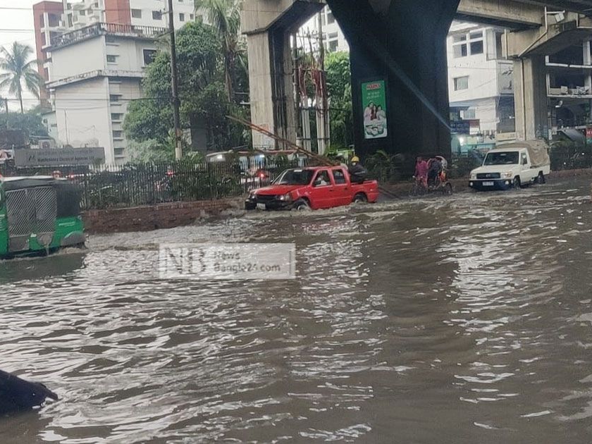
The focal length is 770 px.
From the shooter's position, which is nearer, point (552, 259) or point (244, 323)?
point (244, 323)

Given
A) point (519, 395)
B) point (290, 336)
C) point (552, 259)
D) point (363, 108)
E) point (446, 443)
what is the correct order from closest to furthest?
point (446, 443)
point (519, 395)
point (290, 336)
point (552, 259)
point (363, 108)

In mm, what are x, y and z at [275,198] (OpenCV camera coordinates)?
(-591, -668, 21668)

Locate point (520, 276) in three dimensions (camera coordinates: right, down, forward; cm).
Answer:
(286, 70, 990)

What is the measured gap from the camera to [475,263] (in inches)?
448

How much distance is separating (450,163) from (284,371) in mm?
29031

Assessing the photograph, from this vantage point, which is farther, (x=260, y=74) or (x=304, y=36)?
(x=304, y=36)

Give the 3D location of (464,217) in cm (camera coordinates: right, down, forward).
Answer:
(422, -11, 1941)

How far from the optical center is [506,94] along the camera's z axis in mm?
67560

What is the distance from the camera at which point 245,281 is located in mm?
10651

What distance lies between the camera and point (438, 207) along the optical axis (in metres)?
22.9

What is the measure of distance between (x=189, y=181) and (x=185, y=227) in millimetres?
2709

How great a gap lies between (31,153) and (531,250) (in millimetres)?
13173

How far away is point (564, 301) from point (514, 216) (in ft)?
35.9

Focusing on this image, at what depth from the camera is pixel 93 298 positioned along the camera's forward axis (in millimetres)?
9956

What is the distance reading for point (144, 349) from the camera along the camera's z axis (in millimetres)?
7000

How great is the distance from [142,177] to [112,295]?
11944mm

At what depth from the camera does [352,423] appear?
4.84 m

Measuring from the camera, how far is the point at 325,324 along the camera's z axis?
302 inches

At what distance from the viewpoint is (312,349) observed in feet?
22.0

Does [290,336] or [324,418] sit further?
[290,336]

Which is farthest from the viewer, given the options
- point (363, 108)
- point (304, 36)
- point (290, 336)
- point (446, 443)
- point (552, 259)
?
point (304, 36)

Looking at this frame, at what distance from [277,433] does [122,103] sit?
213 feet
